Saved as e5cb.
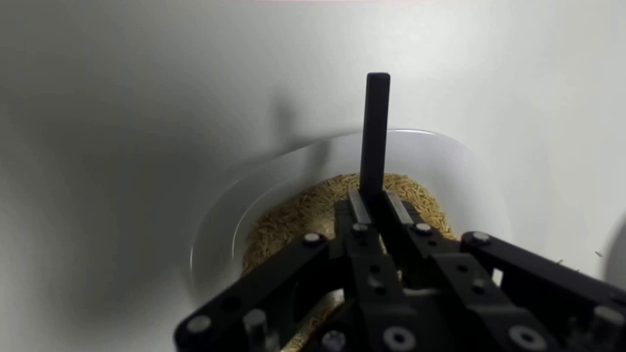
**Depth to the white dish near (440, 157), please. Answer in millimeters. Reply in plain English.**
Around 246 mm.

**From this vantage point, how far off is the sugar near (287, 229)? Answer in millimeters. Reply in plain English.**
Estimated at 255 mm.

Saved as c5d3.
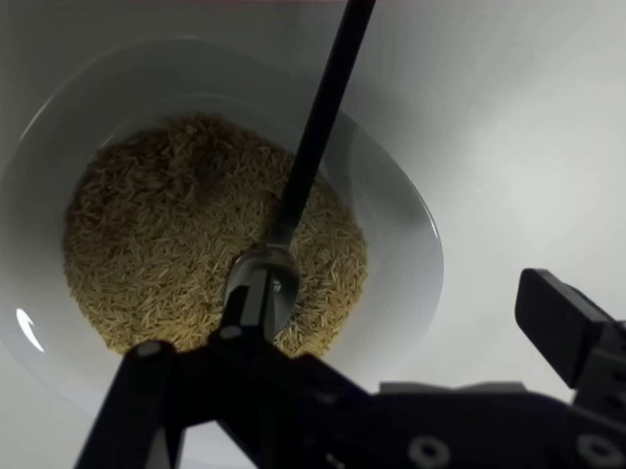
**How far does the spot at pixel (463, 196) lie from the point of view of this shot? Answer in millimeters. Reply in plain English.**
Looks like 261 mm.

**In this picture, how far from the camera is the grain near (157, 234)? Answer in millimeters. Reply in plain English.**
It's 254 mm away.

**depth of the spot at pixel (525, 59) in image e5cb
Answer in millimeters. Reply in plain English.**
I'd estimate 245 mm.

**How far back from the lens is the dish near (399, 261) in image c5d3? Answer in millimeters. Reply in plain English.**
It's about 265 mm away.

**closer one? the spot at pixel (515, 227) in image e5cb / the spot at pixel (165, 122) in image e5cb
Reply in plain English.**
The spot at pixel (165, 122) in image e5cb is the nearer one.

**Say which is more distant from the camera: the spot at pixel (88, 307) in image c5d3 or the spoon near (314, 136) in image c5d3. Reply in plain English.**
The spot at pixel (88, 307) in image c5d3 is the farther one.

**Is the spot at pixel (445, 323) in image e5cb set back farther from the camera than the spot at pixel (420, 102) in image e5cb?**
No

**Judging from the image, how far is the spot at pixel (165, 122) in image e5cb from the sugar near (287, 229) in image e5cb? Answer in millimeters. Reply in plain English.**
Somewhere around 110 mm.

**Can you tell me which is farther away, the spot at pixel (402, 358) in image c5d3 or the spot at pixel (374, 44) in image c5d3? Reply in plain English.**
The more distant is the spot at pixel (402, 358) in image c5d3.

